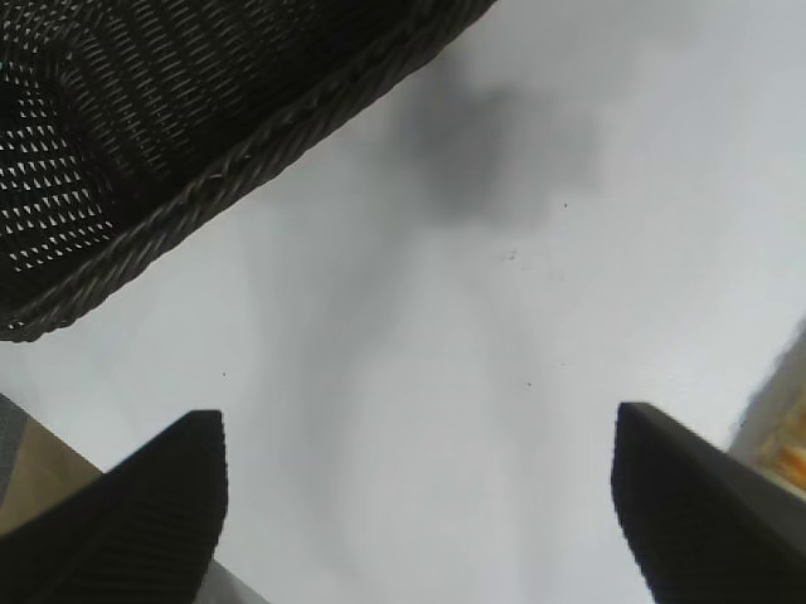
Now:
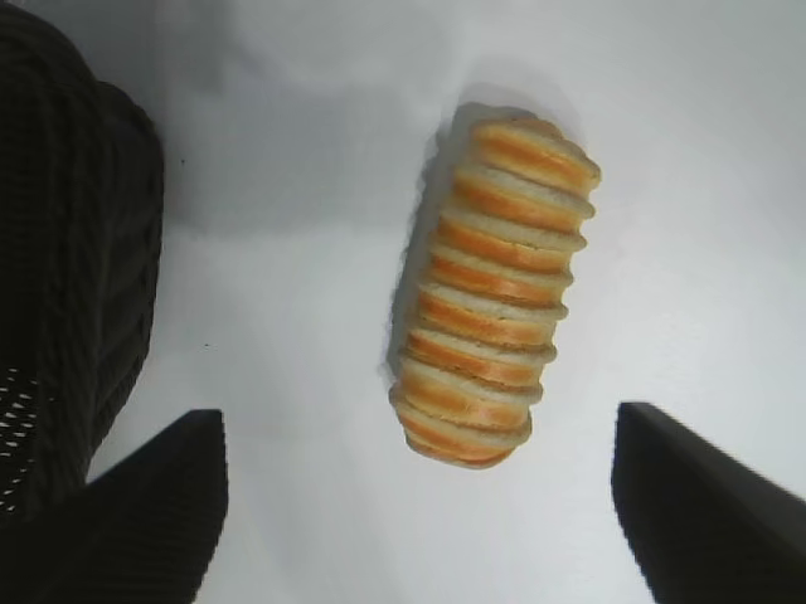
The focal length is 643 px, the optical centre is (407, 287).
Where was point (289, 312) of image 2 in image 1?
[633, 381]
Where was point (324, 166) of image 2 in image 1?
[720, 250]
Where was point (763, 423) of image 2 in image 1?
out of view
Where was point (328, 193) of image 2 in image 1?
[715, 277]
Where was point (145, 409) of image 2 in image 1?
[462, 428]
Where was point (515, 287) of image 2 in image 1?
out of view
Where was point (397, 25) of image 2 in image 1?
out of view
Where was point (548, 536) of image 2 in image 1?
out of view
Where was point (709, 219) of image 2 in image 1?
out of view
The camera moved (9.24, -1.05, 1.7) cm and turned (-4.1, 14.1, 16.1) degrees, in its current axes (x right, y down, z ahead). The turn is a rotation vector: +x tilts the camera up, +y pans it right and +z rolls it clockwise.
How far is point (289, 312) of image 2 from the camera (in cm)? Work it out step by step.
In image 1: (633, 381)
Lens distortion: small
Without the rotation = (633, 381) rotated by (4.1, -14.1, -16.1) degrees = (477, 290)
Disparity in x = 477 − 289 = 188 px
Pixels from centre = 477 − 407 = 70 px
Depth = (focal length × move right − pixels from centre × move ahead) ÷ disparity = (643 × 9.24 − 70 × 1.7) ÷ 188 = (5941.32 − 119) ÷ 188 = 5822.32 ÷ 188 = 31.0 cm
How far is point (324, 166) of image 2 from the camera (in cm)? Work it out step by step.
In image 1: (720, 250)
Lens distortion: small
Without the rotation = (720, 250) rotated by (4.1, -14.1, -16.1) degrees = (519, 150)
Disparity in x = 519 − 324 = 195 px
Pixels from centre = 519 − 407 = 112 px
Depth = (focal length × move right − pixels from centre × move ahead) ÷ disparity = (643 × 9.24 − 112 × 1.7) ÷ 195 = (5941.32 − 190.4) ÷ 195 = 5750.92 ÷ 195 = 29.5 cm
